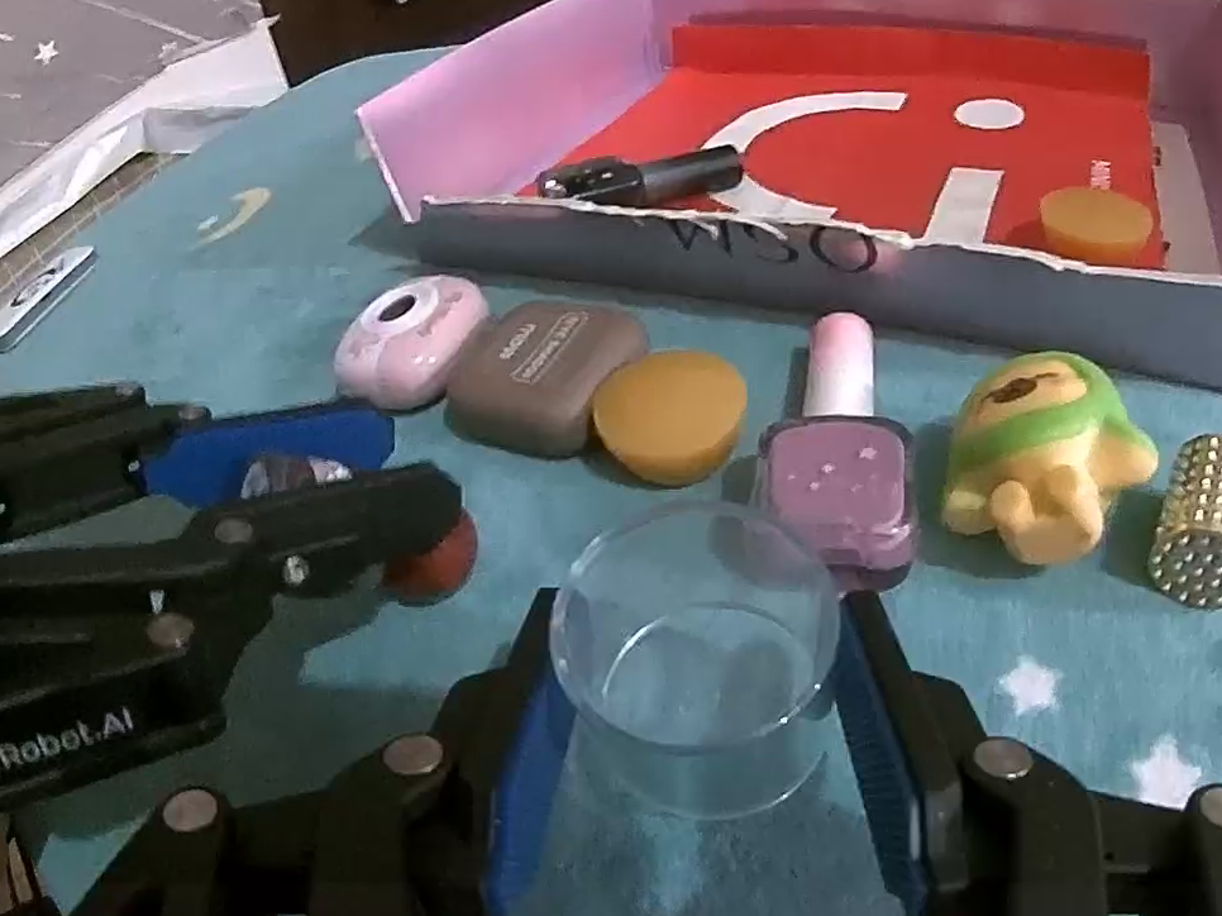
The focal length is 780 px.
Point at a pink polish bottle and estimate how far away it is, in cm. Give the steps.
Position in the image: (831, 464)
Opposite edges: (759, 458), (911, 448)
Apparent span = √((911 - 759)² + (458 - 448)²) = 152 px
True span ≈ 3.3 cm
Depth = focal length × true span / apparent span = 780 × 3.3 / 152 = 16.9 cm
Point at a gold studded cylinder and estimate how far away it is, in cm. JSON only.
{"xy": [1211, 533], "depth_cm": 12.7}
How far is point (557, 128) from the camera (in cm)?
34.7
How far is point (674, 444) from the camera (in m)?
0.179
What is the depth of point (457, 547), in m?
0.162
